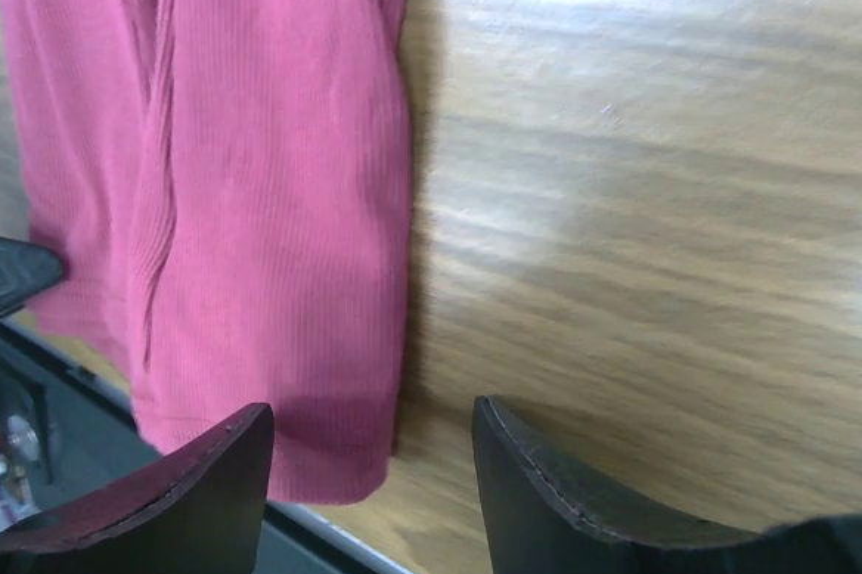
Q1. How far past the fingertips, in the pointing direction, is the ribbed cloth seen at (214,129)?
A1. Around 2.4 in to go.

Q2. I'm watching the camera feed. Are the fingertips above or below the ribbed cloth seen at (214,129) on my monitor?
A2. In the photo, the fingertips are below the ribbed cloth seen at (214,129).

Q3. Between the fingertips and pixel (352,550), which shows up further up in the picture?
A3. The fingertips are further up in the picture.

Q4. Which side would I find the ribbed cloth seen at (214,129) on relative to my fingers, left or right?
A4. left

